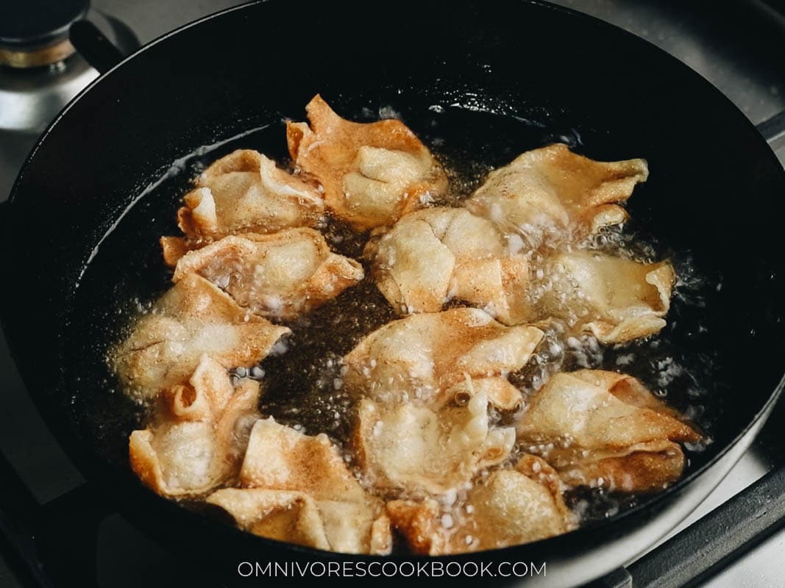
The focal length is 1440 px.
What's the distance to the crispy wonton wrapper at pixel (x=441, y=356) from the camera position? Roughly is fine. Roughly 53 cm
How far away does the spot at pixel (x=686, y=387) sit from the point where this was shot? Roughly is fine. Roughly 53 cm
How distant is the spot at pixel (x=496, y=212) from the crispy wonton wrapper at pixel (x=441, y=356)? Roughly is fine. Roughly 8 cm
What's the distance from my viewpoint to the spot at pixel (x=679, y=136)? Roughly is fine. Roughly 60 cm
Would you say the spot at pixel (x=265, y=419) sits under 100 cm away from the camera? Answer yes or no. Yes
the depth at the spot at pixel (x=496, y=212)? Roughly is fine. Roughly 58 cm
